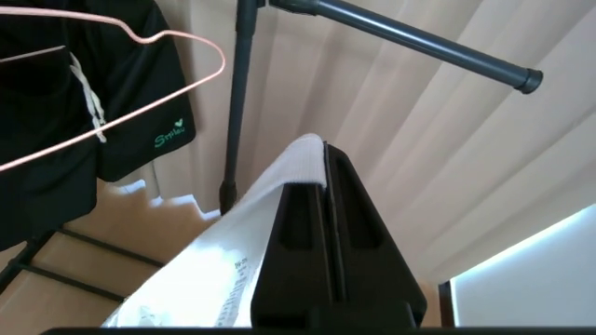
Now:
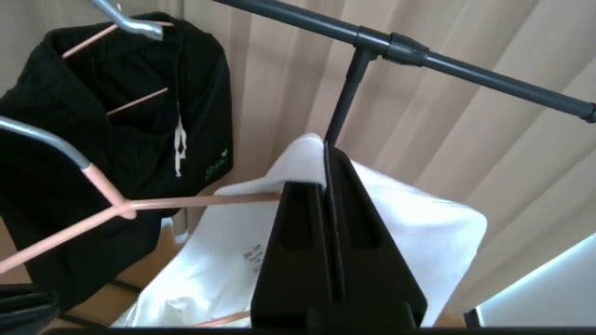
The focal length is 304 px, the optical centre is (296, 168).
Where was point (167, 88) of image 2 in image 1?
[63, 46]
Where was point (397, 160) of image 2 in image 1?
[363, 129]
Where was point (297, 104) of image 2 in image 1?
[252, 64]
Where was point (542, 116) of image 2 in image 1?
hidden
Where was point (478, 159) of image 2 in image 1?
[450, 131]
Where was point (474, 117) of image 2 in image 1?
[444, 84]
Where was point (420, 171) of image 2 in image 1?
[388, 142]
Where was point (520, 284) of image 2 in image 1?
[494, 261]
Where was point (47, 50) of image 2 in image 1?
out of view
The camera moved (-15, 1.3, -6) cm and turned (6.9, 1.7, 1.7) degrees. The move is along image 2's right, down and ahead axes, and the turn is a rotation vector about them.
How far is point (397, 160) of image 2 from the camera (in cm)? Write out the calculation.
Same point in image 1: (363, 129)
Lens distortion: small
Corrected for the turn = (363, 129) rotated by (-6.9, -1.7, -1.7) degrees = (352, 164)
Disparity in x = 352 - 397 = -45 px
Pixels from centre = 352 - 296 = 56 px
Depth = (focal length * move right - pixels from centre * move ahead) / disparity = (304 * (-15) - 56 * (-6)) / (-45) = (-4560 - (-336)) / (-45) = -4224 / (-45) = 93.9 cm
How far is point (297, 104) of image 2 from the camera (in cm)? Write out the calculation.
Same point in image 1: (252, 64)
Lens distortion: small
Corrected for the turn = (252, 64) rotated by (-6.9, -1.7, -1.7) degrees = (242, 104)
Disparity in x = 242 - 297 = -55 px
Pixels from centre = 242 - 296 = -54 px
Depth = (focal length * move right - pixels from centre * move ahead) / disparity = (304 * (-15) - (-54) * (-6)) / (-55) = (-4560 - 324) / (-55) = -4884 / (-55) = 88.8 cm
